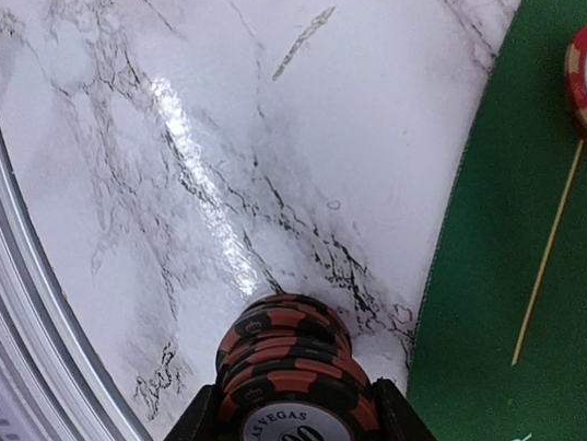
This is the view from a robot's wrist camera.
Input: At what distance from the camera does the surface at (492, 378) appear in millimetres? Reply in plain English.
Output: The distance from the camera to the surface at (492, 378) is 110 millimetres.
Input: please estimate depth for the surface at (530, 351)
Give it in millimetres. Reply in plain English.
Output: The camera depth at the surface at (530, 351) is 107 millimetres.
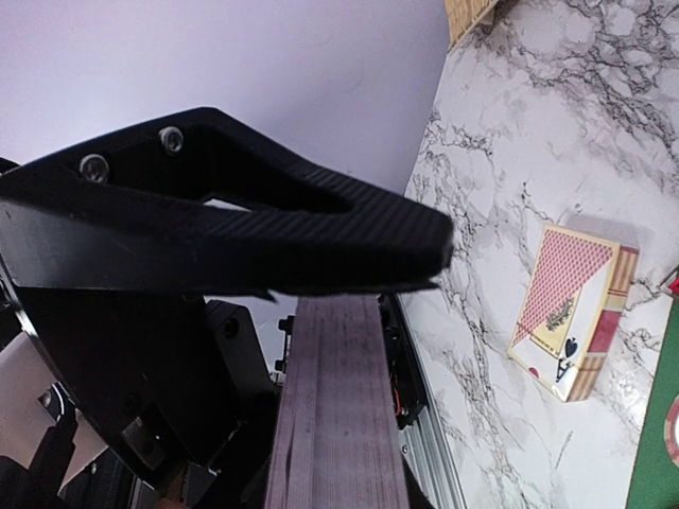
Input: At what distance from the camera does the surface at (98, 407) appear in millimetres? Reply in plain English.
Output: The distance from the camera to the surface at (98, 407) is 74 millimetres.
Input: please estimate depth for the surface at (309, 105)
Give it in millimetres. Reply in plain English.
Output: The camera depth at the surface at (309, 105) is 486 millimetres.
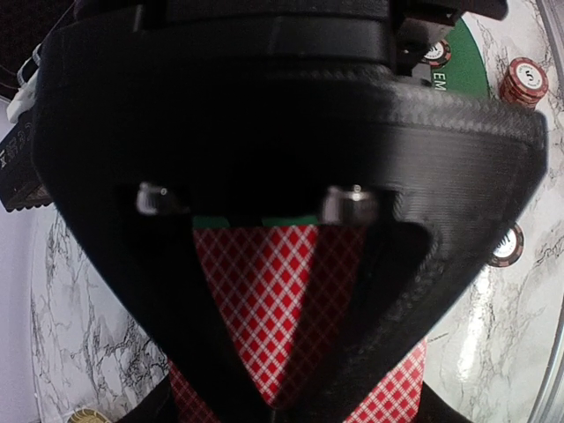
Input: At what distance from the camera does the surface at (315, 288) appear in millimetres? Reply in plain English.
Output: The distance from the camera to the surface at (315, 288) is 57 millimetres.
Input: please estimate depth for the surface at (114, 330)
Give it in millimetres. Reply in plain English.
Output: The camera depth at the surface at (114, 330) is 302 millimetres.
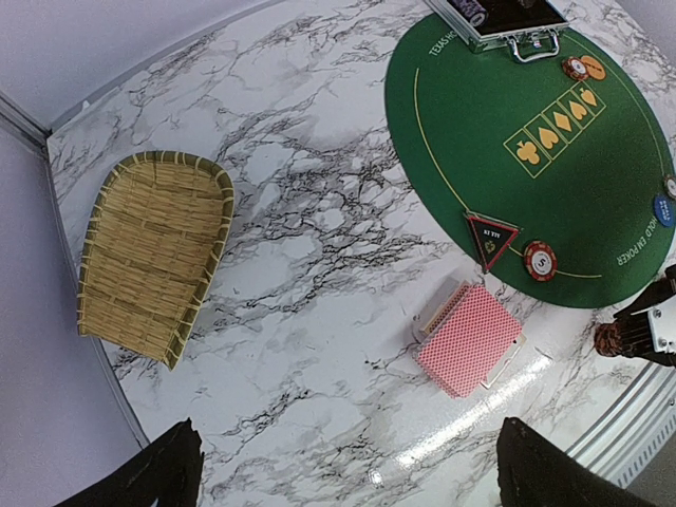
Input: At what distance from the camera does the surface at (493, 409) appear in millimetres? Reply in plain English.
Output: The distance from the camera to the surface at (493, 409) is 325 millimetres.
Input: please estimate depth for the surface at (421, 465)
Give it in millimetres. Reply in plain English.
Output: The camera depth at the surface at (421, 465) is 313 millimetres.
